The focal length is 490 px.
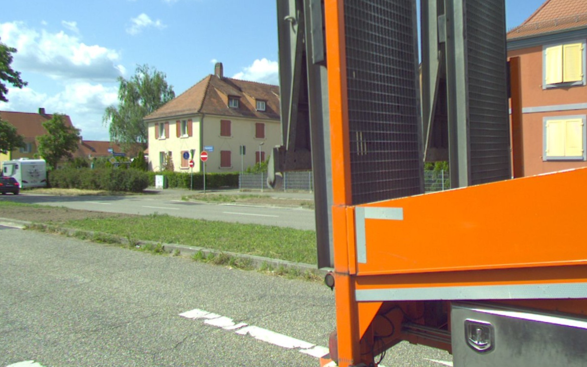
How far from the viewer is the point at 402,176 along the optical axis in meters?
24.7

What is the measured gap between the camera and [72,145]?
154ft

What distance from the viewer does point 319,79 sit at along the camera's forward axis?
7.94 ft

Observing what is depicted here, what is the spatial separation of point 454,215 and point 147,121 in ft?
123

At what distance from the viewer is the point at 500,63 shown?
3.81 m

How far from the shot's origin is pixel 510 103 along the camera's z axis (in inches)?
156

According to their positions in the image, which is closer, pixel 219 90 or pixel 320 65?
pixel 320 65

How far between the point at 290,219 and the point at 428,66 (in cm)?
2770

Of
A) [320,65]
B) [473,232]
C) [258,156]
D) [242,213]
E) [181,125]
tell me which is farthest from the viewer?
[258,156]

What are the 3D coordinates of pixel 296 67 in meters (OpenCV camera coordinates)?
(0.02, -0.59, 2.55)

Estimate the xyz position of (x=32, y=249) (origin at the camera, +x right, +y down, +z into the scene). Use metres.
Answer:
(-5.04, 1.23, 9.77)

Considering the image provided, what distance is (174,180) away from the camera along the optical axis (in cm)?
3947

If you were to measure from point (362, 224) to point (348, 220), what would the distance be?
76.9 inches

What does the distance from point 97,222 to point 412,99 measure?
32.0 metres

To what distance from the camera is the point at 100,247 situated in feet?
32.2

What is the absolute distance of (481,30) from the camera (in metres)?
3.56

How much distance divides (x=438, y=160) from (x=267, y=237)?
16304 millimetres

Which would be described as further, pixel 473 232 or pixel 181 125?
pixel 181 125

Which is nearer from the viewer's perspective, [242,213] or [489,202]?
[489,202]

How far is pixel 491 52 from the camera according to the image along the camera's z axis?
3.70 metres

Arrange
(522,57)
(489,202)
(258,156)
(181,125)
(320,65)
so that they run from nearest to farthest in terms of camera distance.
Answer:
(320,65) → (489,202) → (522,57) → (181,125) → (258,156)

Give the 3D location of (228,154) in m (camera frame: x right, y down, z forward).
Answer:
(-5.83, -2.57, 44.46)

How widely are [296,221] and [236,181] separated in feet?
88.8
